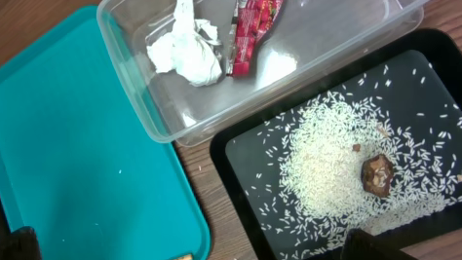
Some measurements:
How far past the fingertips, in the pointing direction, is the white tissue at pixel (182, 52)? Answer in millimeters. 324 millimeters or so.
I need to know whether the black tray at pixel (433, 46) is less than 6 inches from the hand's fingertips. No.
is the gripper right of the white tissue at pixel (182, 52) Yes.
